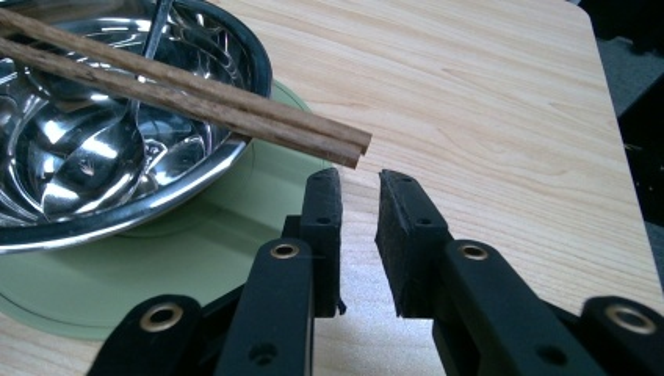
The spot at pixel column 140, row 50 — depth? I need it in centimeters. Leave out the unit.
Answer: 16.6
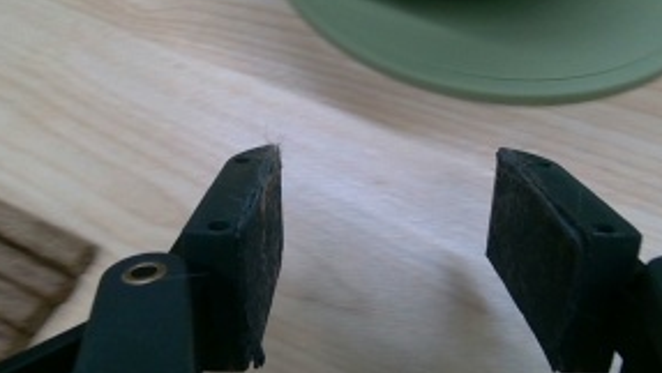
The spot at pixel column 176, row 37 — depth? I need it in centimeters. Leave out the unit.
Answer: 16.0
